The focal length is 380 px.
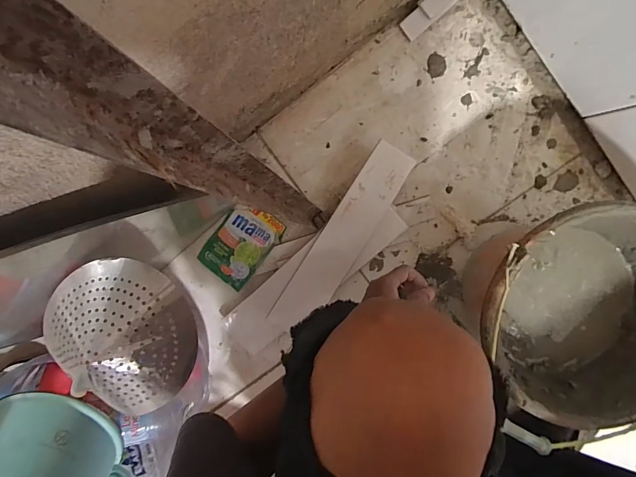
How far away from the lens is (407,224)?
2.157 feet

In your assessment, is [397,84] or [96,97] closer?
[96,97]

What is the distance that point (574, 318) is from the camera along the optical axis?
23.51 inches

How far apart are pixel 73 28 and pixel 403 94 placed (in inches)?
23.73

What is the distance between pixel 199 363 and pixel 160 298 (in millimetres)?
224

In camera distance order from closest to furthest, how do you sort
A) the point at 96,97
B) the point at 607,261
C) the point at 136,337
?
the point at 96,97
the point at 136,337
the point at 607,261

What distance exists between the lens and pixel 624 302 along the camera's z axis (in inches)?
23.12

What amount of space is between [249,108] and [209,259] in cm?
26.5

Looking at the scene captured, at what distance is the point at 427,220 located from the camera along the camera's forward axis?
663 millimetres

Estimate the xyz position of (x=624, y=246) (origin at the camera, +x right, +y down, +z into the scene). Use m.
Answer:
(0.420, 0.011, 0.563)

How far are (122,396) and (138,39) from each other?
350 mm

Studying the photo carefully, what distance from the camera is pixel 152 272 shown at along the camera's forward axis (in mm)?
400

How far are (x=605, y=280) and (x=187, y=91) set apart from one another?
24.42 inches

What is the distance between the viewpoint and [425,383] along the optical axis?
0.240 m

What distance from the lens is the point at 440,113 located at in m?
0.642

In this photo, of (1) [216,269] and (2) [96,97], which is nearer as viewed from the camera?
(2) [96,97]

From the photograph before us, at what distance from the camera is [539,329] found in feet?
1.946

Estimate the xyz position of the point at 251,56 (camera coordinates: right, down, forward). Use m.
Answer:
(-0.074, -0.199, 0.417)

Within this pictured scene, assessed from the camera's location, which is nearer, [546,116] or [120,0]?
[120,0]

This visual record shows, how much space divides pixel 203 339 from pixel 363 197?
380 millimetres

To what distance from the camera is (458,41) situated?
62.5cm

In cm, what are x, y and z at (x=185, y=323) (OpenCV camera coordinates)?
(-14.3, 9.1, 40.2)

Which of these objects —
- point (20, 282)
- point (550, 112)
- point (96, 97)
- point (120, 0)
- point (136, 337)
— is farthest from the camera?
point (550, 112)
